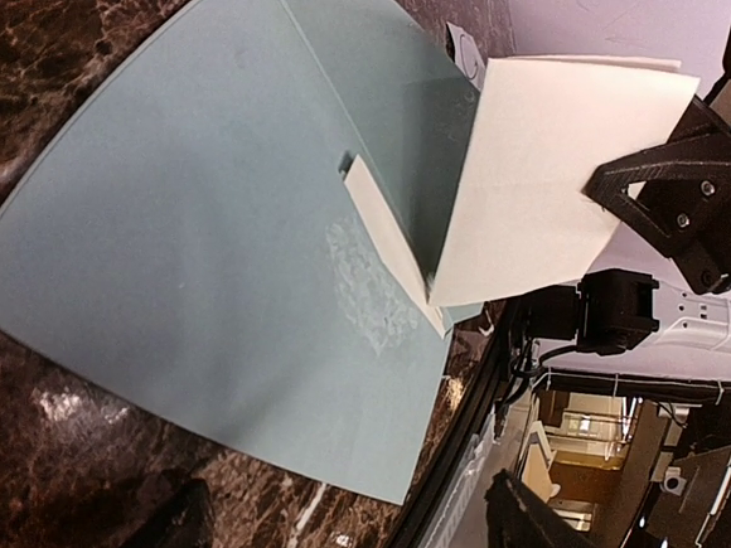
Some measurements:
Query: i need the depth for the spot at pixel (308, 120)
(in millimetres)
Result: 122 mm
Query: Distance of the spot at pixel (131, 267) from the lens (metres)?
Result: 0.075 m
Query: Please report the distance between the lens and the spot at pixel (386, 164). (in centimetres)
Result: 16.9 cm
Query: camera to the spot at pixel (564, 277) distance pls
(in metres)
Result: 0.210 m
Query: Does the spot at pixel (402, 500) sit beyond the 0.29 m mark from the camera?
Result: no
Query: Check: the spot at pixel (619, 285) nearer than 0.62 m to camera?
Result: yes
